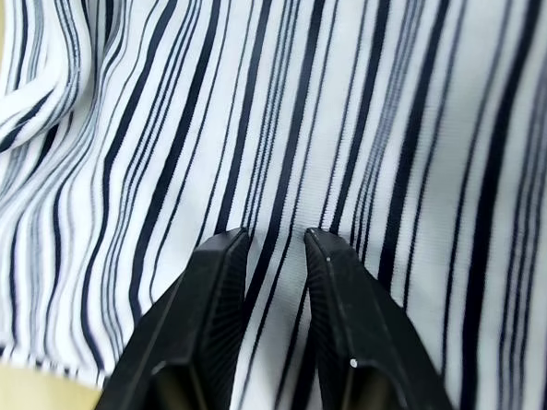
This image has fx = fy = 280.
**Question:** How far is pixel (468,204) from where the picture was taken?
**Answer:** about 7.9cm

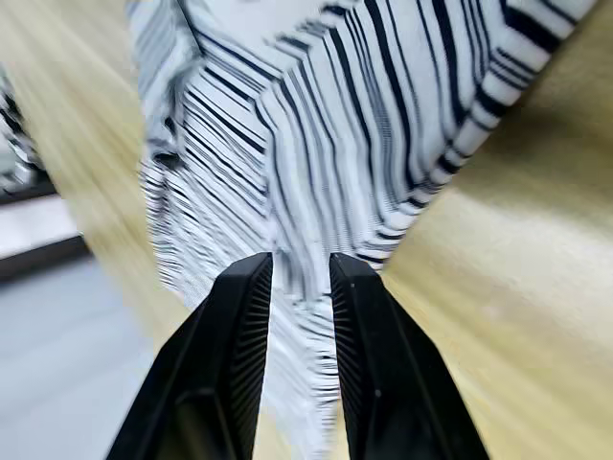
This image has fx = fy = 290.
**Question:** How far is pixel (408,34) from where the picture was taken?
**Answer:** about 8.9cm

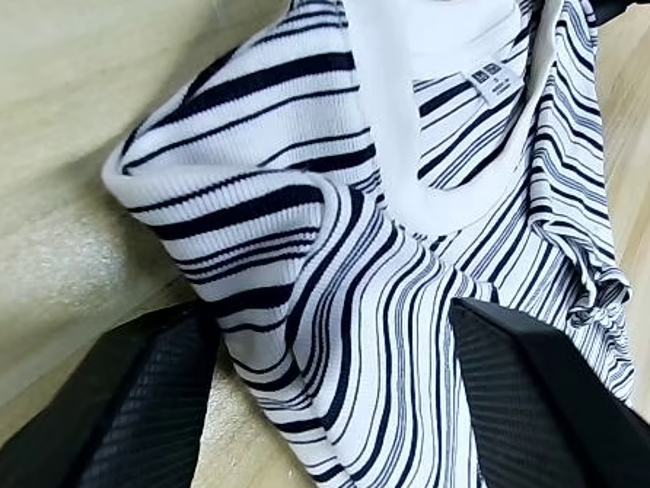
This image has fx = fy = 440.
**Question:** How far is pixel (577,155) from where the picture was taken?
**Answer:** about 23.0cm

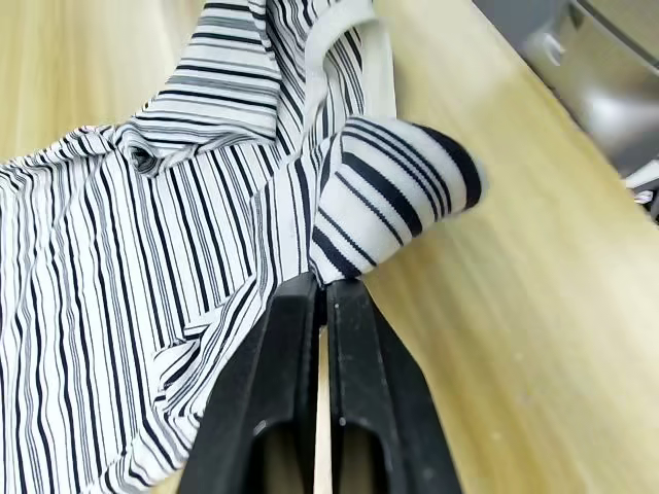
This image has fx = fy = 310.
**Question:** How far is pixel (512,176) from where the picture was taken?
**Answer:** about 18.4cm

